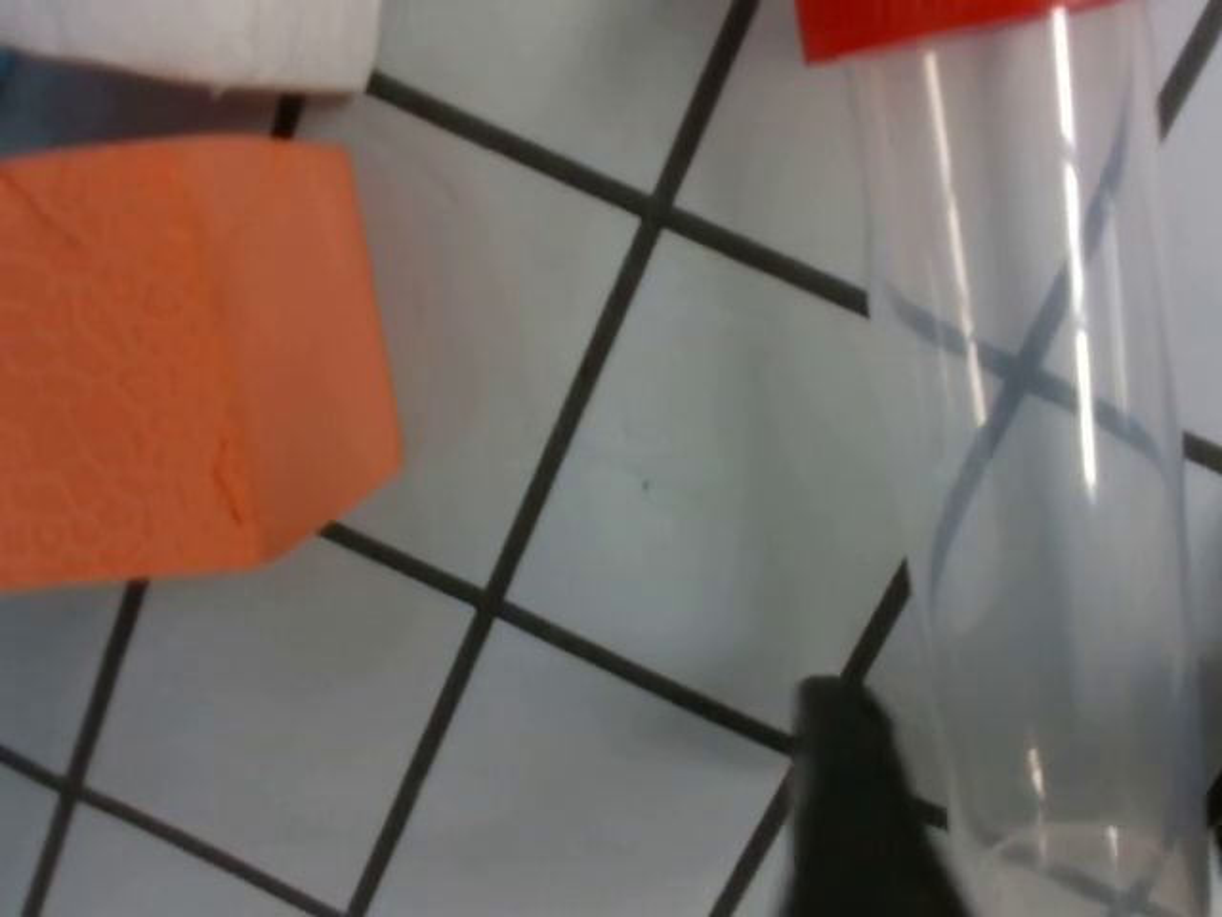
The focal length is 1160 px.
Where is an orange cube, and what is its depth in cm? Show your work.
Position in the image: (172, 363)
Edges: (170, 137), (206, 572)
Span in pixels = √((206 - 170)² + (572 - 137)²) = 436 px
Real span ≈ 3.7 cm
Distance = focal length × real span / span in pixels = 1160 × 3.7 / 436 = 9.8 cm
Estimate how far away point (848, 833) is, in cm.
8.1
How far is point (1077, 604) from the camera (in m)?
0.121
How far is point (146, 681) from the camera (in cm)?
15.9
